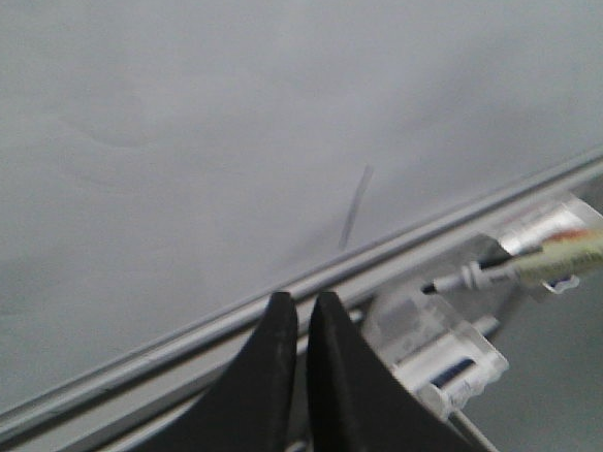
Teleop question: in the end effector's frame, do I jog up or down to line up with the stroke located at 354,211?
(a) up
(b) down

b

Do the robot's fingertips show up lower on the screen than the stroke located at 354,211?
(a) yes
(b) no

a

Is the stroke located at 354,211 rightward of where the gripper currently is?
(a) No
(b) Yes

b

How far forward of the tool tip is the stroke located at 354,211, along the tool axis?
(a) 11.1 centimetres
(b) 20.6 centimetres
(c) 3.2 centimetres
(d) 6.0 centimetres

b

